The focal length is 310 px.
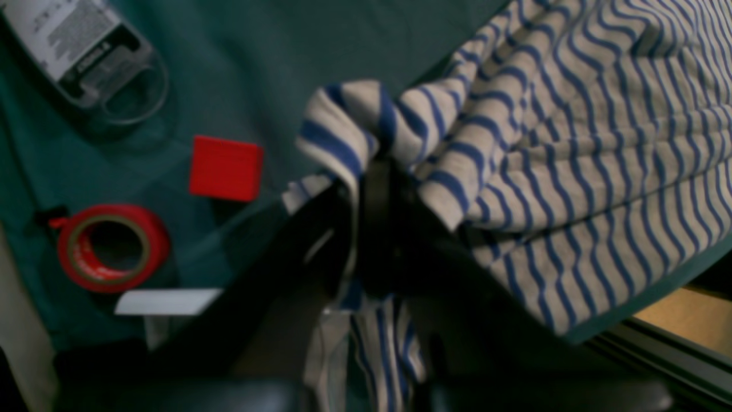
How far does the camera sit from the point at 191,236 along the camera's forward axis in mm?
187

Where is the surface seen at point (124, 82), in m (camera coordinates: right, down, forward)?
(-0.130, -0.067, 0.162)

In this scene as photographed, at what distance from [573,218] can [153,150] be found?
28.0 cm

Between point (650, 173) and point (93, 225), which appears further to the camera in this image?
point (650, 173)

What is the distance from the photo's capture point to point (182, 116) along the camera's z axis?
0.179 m

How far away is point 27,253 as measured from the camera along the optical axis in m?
0.172

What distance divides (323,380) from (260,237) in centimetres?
10.8

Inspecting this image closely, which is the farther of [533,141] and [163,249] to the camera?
[533,141]

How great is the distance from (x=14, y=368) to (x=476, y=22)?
359 mm

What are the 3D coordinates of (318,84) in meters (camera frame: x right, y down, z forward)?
(-0.033, -0.076, 0.190)

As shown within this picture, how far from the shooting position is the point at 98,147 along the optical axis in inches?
6.79

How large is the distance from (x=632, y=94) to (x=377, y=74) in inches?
7.68

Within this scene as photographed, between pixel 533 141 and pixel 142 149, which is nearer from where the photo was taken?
pixel 142 149

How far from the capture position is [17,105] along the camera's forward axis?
0.162 m

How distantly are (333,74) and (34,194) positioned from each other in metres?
0.181

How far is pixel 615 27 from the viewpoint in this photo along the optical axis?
0.221m

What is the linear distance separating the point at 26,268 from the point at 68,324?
39 mm

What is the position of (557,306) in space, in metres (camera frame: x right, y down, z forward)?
(0.135, 0.071, 0.226)

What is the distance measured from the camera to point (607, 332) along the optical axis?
352 mm

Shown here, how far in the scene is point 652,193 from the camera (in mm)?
238

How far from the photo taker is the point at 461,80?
194 mm
